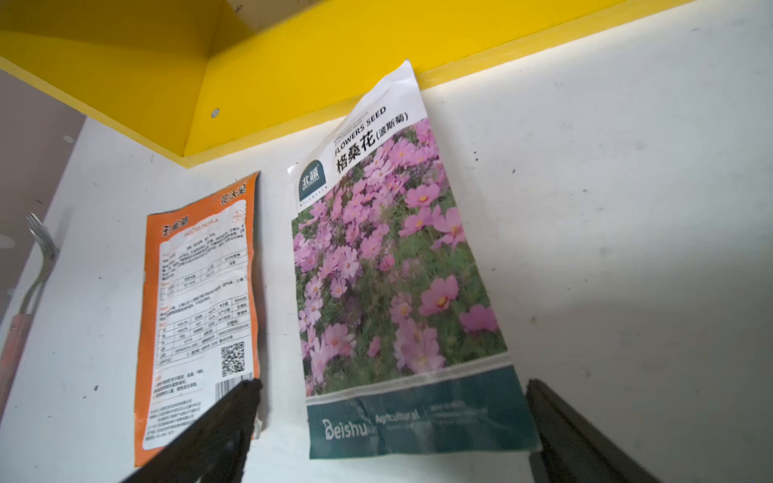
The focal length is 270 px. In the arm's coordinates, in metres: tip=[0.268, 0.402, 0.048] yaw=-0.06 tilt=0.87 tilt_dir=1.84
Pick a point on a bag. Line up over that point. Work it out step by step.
Bag: at (412, 381)
Spot straight below the gripper: (400, 388)
Offset right in the image: about 0.005 m
Offset up in the image: about 0.003 m
Image right, in the arm's axes = (cos(yaw), sin(yaw)) = (cos(-0.06), sin(-0.06)) = (0.998, -0.060)
Image up, in the arm's axes = (-sin(yaw), cos(yaw)) = (0.060, 0.998)
Move = offset right * image right + offset up * image up = 0.005 * (0.998, -0.060) + 0.003 * (0.060, 0.998) = (0.005, 0.003) m
Goal = tip + move = (0.268, 0.402) + (0.005, 0.003) = (0.273, 0.405) m
Distance to move = sqrt(0.005^2 + 0.003^2) = 0.006 m
Lined up before the move (within 0.02 m)? 0.006 < 0.02, so yes
